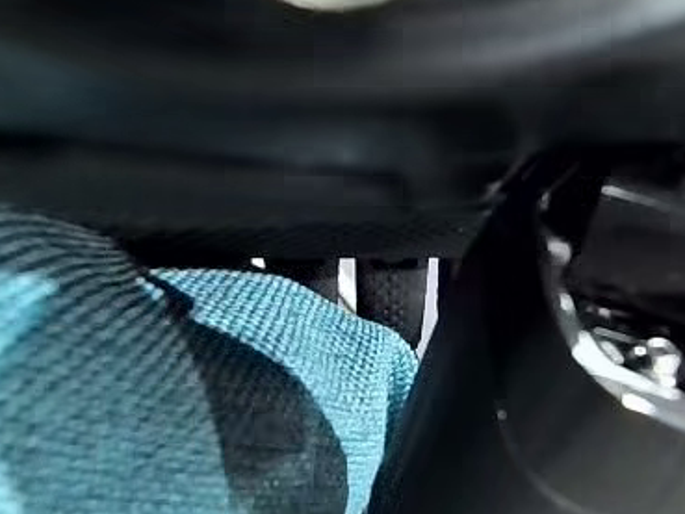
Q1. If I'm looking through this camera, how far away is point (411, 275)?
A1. Roughly 130 mm

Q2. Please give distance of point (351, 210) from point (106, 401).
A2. Roughly 38 mm

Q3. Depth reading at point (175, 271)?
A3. Roughly 81 mm

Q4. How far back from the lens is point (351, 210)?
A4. Roughly 73 mm

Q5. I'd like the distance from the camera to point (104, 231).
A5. Roughly 78 mm

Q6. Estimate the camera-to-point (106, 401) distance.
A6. Roughly 68 mm

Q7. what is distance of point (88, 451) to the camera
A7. Roughly 64 mm

